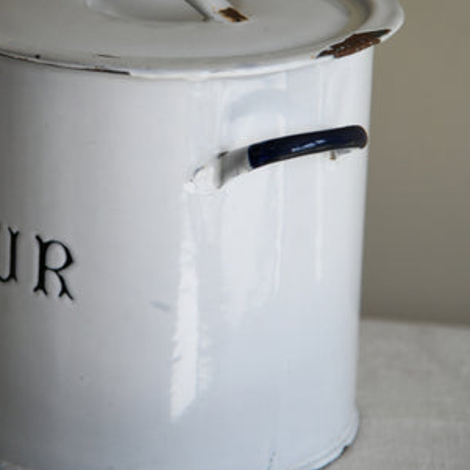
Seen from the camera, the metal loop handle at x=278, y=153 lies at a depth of 1.025 m.
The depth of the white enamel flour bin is 1.049 m.
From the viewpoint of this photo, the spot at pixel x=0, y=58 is 1.049 m away.
